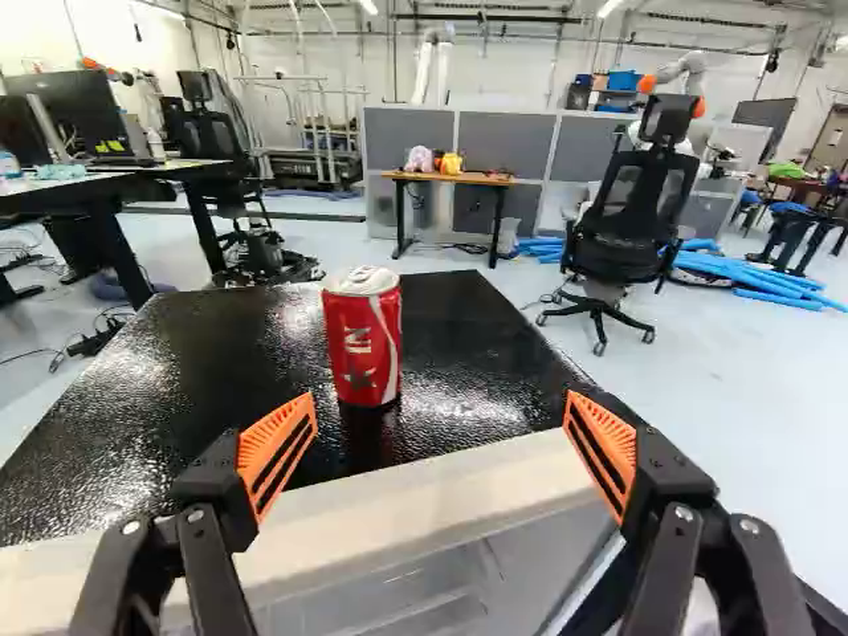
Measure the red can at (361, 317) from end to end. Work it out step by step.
True size ≈ 11.1 cm
Edge pixels: (361, 266), (361, 404)
Apparent size = 404 - 266 = 138 px
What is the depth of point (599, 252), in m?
1.683
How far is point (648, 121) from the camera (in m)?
1.309
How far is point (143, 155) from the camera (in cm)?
166.7
